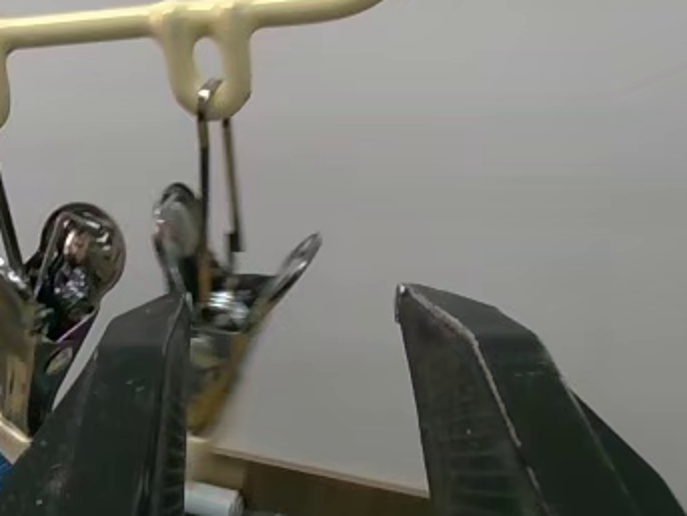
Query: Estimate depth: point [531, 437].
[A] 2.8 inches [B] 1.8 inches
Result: [A]
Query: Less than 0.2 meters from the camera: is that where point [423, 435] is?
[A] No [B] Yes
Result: [B]
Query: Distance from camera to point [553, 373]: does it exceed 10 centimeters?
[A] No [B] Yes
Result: [A]
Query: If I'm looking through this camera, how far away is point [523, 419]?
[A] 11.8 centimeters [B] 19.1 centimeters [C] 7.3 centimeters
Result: [C]
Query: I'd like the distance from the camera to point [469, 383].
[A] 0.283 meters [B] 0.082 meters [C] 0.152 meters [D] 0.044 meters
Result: [B]
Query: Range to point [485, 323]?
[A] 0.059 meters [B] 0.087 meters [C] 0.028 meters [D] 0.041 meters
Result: [B]
